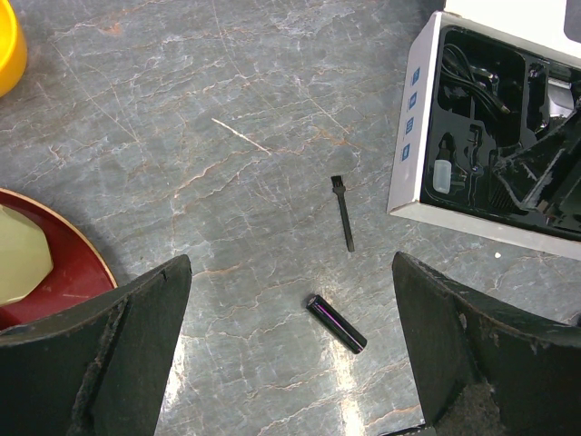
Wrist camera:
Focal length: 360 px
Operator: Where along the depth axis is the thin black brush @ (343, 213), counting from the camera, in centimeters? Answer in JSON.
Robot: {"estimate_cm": 36.6}
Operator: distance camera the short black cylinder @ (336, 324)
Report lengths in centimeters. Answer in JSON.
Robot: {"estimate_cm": 33.7}
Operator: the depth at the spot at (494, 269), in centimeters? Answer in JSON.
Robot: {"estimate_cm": 39.2}
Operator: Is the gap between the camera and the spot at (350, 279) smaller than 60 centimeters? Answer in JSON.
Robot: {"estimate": true}
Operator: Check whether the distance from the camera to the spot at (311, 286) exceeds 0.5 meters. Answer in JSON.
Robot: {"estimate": false}
